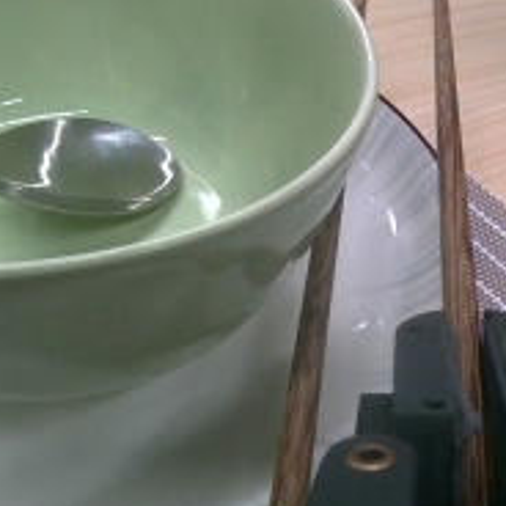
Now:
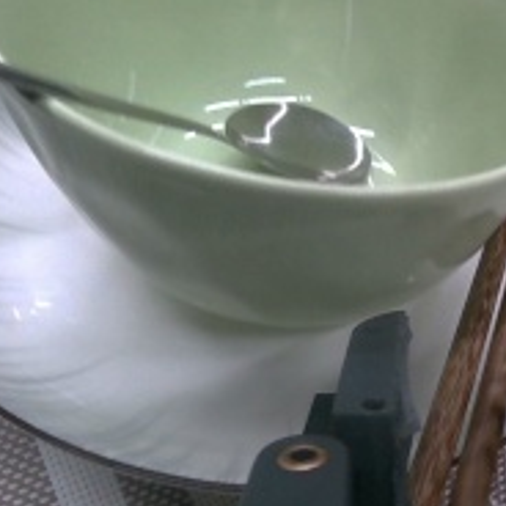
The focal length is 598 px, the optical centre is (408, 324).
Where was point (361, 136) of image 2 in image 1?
[167, 146]
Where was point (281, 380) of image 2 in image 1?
[74, 455]
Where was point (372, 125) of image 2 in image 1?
[176, 133]
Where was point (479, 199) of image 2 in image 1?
[222, 250]
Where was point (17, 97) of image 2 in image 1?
out of view
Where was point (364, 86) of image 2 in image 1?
[167, 93]
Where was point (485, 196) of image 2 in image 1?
[227, 246]
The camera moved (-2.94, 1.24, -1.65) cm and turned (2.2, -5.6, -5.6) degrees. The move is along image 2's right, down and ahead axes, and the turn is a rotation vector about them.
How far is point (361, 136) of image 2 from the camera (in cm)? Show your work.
Same point in image 1: (167, 146)
Lens distortion: small
Corrected for the turn = (167, 146) rotated by (-2.2, 5.6, 5.6) degrees = (251, 157)
Shift in x = 251 - 361 = -110 px
Pixels from centre = 251 - 408 = -157 px
Depth = (focal length * move right - pixels from centre * move ahead) / shift = (598 * (-2.94) - (-157) * (-1.65)) / (-110) = (-1758.12 - 259.05) / (-110) = -2017.17 / (-110) = 18.3 cm
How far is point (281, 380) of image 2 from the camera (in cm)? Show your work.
Same point in image 1: (74, 455)
Lens distortion: small
Corrected for the turn = (74, 455) rotated by (-2.2, 5.6, 5.6) degrees = (133, 443)
Shift in x = 133 - 281 = -148 px
Pixels from centre = 133 - 408 = -275 px
Depth = (focal length * move right - pixels from centre * move ahead) / shift = (598 * (-2.94) - (-275) * (-1.65)) / (-148) = (-1758.12 - 453.75) / (-148) = -2211.87 / (-148) = 14.9 cm
